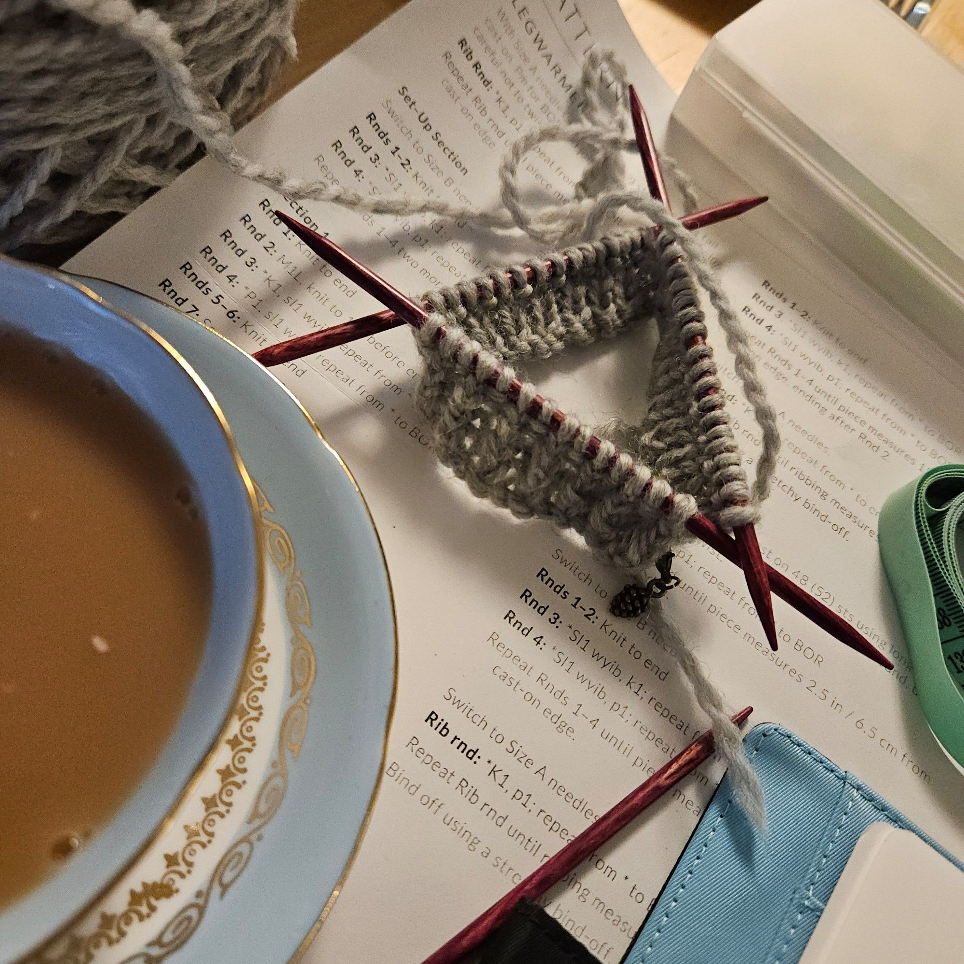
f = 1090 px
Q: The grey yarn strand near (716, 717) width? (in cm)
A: 0.4 cm
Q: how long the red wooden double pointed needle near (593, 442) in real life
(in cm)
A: 14.7 cm
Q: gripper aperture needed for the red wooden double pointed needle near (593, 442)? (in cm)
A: 0.3 cm
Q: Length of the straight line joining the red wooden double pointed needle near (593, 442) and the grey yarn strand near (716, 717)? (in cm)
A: 5.8 cm
